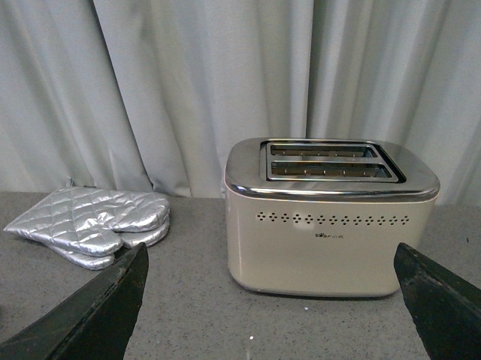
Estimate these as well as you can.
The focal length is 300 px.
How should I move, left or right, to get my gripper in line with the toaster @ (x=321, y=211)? Right.
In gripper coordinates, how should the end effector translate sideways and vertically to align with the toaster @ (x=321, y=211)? Right 7.9 centimetres / down 11.9 centimetres.
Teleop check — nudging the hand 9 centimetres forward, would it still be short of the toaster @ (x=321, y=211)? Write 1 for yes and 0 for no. 1
